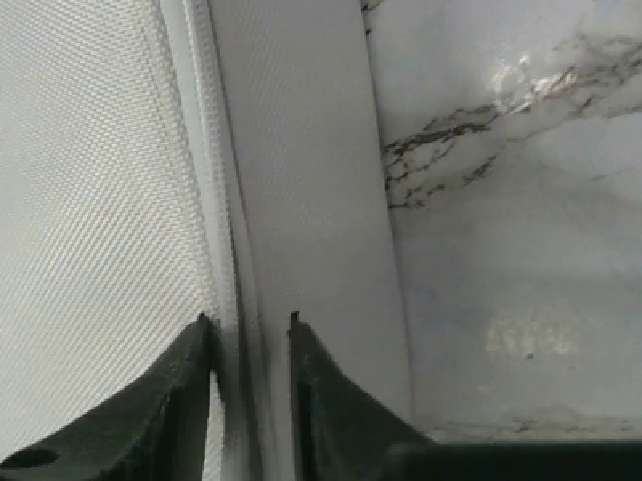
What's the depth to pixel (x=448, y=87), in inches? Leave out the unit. 7.7
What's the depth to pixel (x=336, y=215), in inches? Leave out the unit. 6.9
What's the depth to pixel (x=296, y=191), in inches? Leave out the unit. 6.2
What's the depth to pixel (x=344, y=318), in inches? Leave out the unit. 6.9
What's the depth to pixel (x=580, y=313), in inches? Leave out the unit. 7.4
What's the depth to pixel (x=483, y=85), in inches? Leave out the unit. 7.5
